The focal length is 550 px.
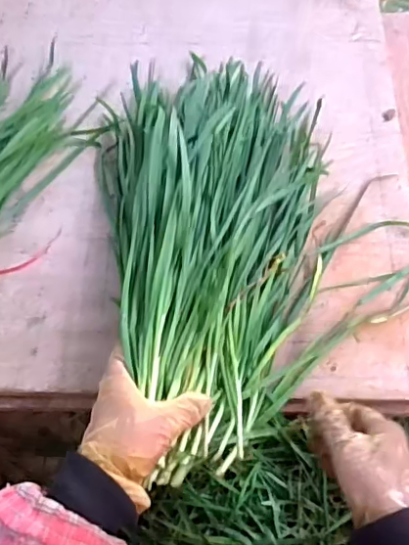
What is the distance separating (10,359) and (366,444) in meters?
0.316

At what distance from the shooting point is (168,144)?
558mm

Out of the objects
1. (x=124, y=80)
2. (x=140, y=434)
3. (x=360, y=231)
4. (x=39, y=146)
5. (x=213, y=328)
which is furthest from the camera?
(x=124, y=80)

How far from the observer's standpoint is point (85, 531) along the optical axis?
321mm

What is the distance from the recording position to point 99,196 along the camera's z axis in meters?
0.599

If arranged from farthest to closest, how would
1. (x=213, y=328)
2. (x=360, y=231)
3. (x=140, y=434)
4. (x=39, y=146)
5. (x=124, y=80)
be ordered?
(x=124, y=80)
(x=39, y=146)
(x=360, y=231)
(x=213, y=328)
(x=140, y=434)

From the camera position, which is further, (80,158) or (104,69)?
(104,69)

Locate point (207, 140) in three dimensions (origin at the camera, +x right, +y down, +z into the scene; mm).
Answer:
(3, -128, 570)

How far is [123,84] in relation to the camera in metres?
0.698

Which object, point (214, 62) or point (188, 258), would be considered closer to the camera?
point (188, 258)

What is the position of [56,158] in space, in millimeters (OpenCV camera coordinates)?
(-163, -122, 626)

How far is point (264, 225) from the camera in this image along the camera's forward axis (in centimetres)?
54.1

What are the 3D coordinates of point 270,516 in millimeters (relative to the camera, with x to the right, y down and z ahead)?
(82, 303, 659)

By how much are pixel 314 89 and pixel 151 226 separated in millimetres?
305

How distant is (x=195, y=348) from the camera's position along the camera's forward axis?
448mm

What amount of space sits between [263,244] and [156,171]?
0.122 metres

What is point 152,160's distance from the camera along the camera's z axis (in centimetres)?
54.6

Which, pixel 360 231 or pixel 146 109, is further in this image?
pixel 146 109

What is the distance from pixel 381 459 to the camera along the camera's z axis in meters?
0.379

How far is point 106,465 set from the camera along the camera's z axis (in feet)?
1.139

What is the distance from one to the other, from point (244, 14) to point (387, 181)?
1.003 ft

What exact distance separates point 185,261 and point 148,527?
0.394m

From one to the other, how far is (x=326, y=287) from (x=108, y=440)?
0.896 ft
